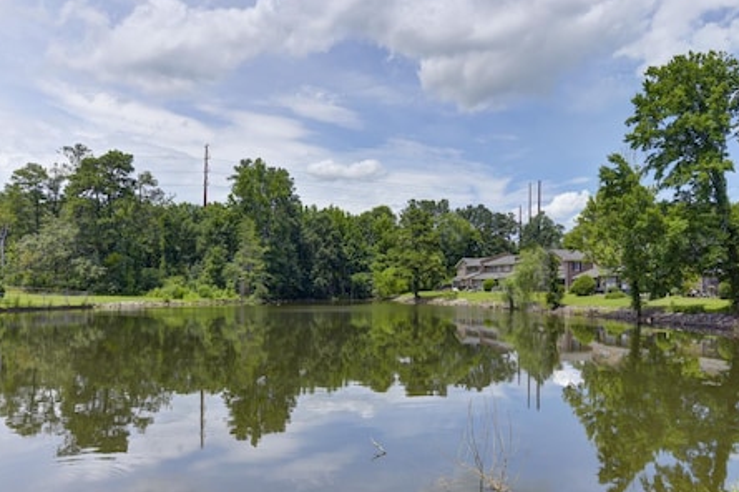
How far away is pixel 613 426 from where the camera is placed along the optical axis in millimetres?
10245

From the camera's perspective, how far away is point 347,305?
60.9 meters

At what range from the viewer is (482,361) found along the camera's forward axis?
754 inches

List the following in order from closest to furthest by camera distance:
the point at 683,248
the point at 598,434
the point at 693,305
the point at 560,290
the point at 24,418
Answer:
the point at 598,434
the point at 24,418
the point at 683,248
the point at 693,305
the point at 560,290

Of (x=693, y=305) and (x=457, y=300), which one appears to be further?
(x=457, y=300)

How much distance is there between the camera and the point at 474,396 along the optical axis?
13.5 m

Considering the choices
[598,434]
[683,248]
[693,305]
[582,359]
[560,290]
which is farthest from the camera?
[560,290]

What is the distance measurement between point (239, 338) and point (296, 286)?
44054 millimetres

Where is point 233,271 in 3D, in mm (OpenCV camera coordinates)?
(-15279, 3047, 63597)

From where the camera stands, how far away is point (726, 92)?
94.5ft

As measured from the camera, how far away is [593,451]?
8.81 m

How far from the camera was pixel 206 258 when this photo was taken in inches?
2618

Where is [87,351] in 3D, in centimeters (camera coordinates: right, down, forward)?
(-1070, 407, 2165)

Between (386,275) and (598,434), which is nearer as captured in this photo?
(598,434)

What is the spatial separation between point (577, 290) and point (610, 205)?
18108 millimetres

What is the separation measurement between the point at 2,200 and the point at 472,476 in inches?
2979

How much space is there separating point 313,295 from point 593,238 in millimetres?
39101

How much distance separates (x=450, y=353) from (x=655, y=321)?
18.8 m

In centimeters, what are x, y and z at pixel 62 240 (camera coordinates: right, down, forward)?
(-3058, -44, 5771)

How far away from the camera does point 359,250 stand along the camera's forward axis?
79.4 metres

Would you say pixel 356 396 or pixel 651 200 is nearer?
pixel 356 396

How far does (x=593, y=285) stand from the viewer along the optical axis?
2053 inches

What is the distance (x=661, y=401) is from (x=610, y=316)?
89.8ft
